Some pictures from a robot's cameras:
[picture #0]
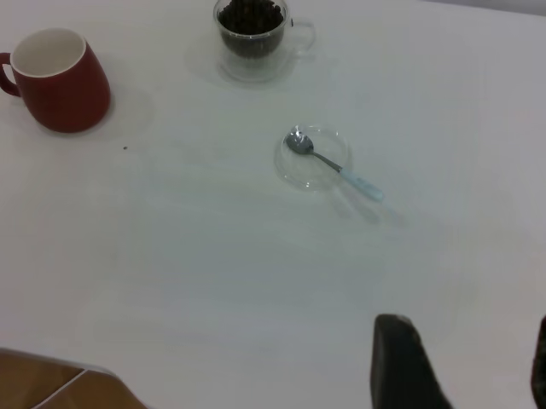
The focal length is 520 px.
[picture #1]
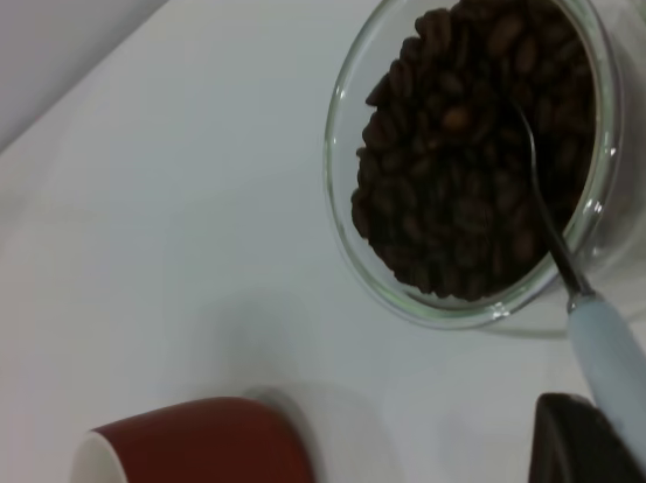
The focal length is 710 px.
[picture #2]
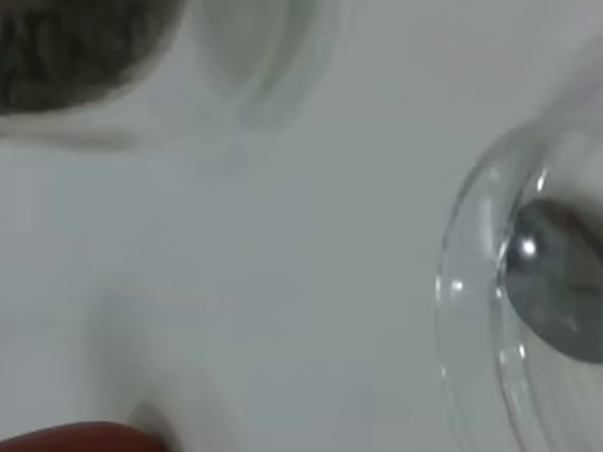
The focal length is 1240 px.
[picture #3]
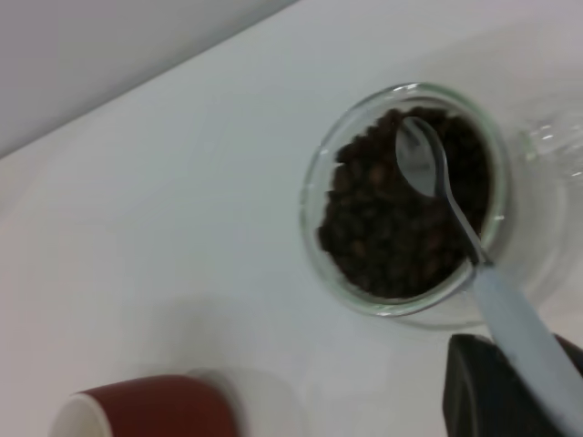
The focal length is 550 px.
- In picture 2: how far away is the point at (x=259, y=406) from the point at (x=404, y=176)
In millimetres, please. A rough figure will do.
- 109mm
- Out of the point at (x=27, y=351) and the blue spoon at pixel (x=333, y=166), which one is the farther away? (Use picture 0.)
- That's the blue spoon at pixel (x=333, y=166).
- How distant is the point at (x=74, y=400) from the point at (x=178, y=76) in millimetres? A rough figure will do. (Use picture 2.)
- About 204mm apart.
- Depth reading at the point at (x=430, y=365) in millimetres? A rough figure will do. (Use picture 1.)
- It's about 272mm away.
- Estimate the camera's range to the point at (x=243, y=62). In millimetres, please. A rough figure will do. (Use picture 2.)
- Somewhere near 332mm.
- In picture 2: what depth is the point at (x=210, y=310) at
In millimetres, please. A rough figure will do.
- About 374mm.
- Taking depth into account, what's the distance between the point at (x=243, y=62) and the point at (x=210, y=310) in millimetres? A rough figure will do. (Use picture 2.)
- The distance is about 81mm.
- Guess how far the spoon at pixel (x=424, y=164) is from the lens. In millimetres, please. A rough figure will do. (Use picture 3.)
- Roughly 194mm.
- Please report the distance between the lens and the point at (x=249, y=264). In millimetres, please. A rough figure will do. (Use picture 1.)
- It's about 369mm away.
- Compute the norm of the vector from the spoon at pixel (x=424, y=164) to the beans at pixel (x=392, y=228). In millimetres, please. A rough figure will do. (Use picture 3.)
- That's roughly 29mm.
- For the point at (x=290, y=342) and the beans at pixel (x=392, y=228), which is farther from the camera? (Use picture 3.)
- The point at (x=290, y=342) is the more distant one.
